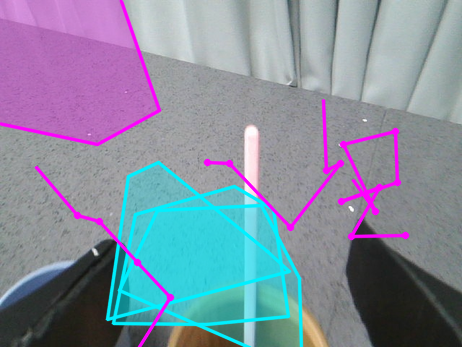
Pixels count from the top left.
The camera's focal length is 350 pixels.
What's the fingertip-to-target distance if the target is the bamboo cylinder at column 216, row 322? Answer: about 4.5 inches
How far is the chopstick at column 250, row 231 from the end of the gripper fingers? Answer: about 3.1 inches
